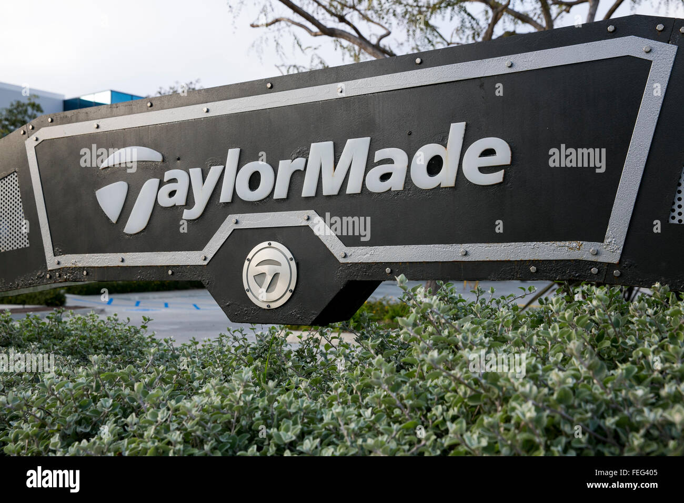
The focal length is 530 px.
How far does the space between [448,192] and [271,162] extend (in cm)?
114

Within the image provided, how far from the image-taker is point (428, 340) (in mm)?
2242

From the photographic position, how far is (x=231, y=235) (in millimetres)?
3426

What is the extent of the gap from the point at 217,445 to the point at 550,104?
2.26 meters

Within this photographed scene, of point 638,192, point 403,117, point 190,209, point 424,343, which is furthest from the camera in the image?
point 190,209

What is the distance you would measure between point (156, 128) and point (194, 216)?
741mm

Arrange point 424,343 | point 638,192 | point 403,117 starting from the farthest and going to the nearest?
1. point 403,117
2. point 638,192
3. point 424,343

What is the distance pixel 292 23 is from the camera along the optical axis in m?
9.08

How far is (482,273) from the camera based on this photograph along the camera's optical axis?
281 centimetres

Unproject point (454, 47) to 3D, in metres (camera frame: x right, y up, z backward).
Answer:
(0.62, 1.12, -2.91)

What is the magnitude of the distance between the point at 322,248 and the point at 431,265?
26.3 inches

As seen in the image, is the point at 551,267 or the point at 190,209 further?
the point at 190,209

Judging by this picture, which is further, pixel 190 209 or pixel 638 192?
pixel 190 209

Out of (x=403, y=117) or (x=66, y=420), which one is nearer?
(x=66, y=420)

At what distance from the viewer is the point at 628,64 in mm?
2559

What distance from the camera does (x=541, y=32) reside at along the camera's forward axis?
2.76 m

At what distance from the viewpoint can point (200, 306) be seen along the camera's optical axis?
16625 millimetres

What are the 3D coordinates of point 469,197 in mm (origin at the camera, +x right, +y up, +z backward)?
(688, 294, -2844)

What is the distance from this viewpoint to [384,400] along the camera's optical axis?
80.5 inches

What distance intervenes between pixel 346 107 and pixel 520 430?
2.12m

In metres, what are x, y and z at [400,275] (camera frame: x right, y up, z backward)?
(0.31, -0.13, -2.83)

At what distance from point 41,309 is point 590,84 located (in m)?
15.2

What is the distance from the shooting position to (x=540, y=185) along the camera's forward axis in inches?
107
